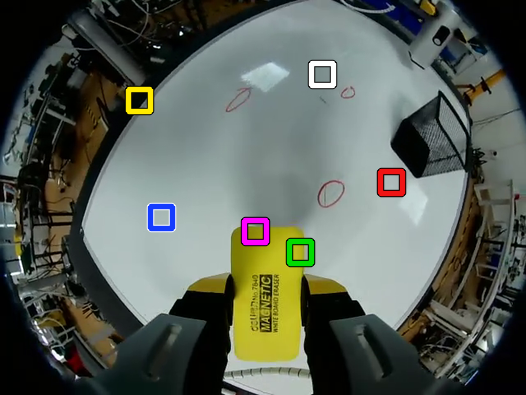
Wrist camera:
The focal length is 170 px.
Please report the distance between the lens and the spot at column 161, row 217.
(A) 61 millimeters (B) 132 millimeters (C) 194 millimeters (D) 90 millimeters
C
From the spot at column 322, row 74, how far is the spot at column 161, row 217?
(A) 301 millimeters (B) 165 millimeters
A
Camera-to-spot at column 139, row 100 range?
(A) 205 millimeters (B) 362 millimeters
A
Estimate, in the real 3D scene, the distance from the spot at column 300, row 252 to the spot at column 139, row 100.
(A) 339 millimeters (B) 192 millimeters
A
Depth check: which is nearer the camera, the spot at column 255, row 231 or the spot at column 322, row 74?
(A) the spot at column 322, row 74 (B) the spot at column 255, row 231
B
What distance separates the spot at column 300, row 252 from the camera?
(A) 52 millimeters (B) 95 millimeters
B
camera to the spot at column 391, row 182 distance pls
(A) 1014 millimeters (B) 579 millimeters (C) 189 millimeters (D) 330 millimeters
C
